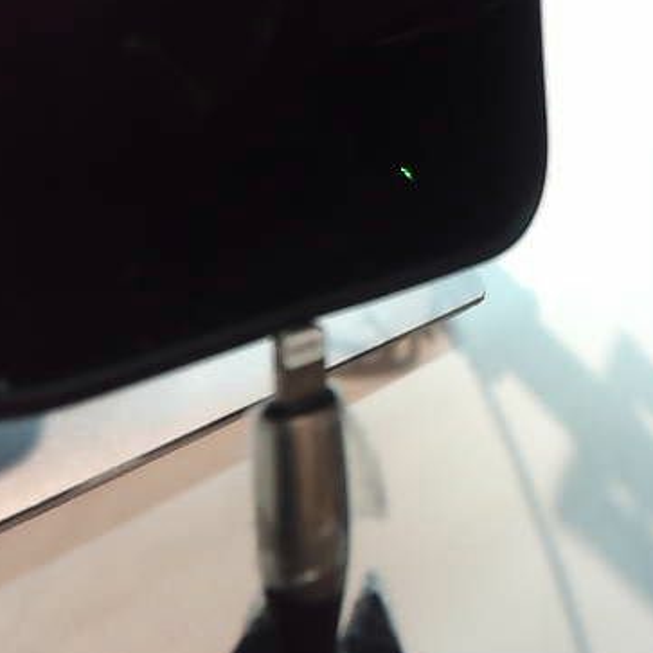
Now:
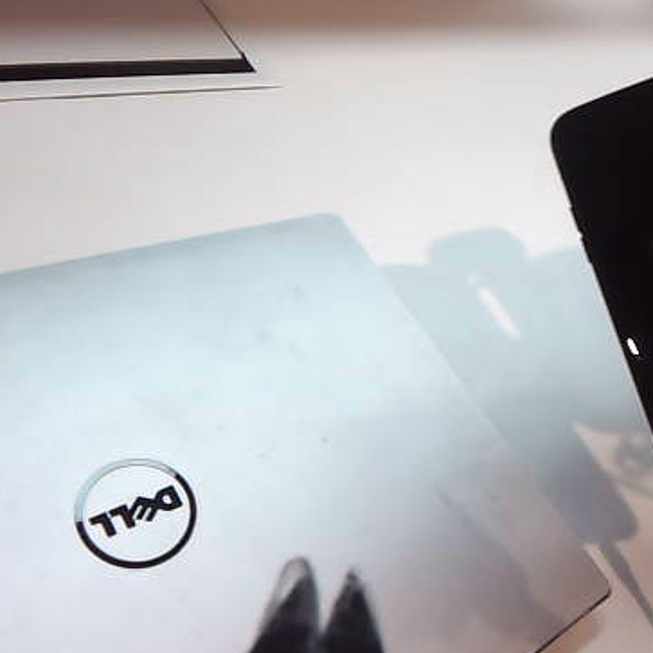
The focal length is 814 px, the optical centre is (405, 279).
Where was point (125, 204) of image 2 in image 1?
out of view
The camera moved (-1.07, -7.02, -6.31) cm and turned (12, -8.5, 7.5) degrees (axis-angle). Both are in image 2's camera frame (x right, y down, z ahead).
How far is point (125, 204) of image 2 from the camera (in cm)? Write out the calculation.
Match in image 1: out of view, so can't triangulate
Depth ≈ 40.3 cm
